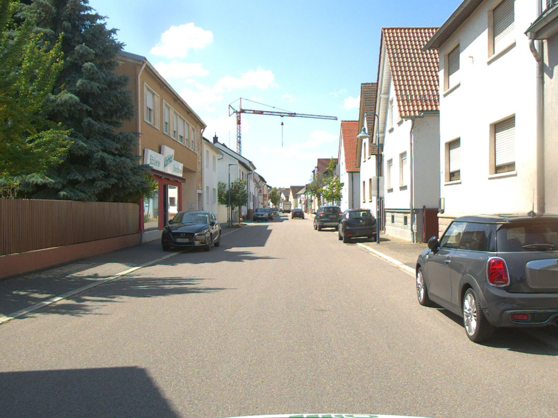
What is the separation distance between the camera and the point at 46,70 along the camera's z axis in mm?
13082

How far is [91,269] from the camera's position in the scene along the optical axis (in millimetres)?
14588

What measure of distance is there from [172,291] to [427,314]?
486 cm

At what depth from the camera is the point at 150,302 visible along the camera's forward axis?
937 centimetres

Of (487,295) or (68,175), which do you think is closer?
(487,295)

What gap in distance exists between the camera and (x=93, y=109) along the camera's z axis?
1869 cm

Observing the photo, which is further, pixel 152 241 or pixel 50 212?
pixel 152 241

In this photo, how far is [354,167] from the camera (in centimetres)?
5344

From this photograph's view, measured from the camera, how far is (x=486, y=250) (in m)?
6.41

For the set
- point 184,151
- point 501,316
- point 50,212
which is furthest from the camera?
point 184,151

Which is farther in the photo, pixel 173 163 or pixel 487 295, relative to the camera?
pixel 173 163

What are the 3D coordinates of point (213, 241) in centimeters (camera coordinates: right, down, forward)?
(-255, 121, 2219)

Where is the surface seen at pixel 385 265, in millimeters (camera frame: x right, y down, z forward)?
(2915, 1469, 15243)

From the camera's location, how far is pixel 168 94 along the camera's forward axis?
3084 cm

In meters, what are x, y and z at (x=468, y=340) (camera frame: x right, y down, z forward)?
(2.22, 1.47, 6.53)

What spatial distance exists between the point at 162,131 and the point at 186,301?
827 inches

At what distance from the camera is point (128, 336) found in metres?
6.93

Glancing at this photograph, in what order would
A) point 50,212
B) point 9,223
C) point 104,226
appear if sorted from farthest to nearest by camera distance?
1. point 104,226
2. point 50,212
3. point 9,223

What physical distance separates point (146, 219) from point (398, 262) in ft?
50.0

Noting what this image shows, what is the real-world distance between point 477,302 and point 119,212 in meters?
16.9

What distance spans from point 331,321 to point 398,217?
20588 millimetres

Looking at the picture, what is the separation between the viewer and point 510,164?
14.2 metres

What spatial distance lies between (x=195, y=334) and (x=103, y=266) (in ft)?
29.6
